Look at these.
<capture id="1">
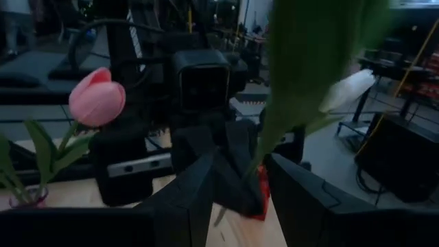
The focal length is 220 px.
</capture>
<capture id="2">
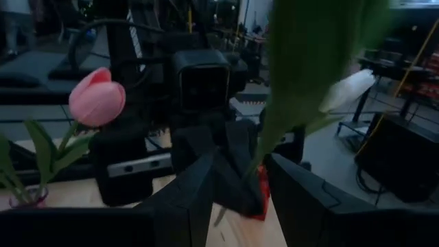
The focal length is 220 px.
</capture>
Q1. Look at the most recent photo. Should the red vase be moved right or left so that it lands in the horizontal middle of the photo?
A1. right

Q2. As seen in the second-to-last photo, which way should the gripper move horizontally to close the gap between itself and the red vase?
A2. left

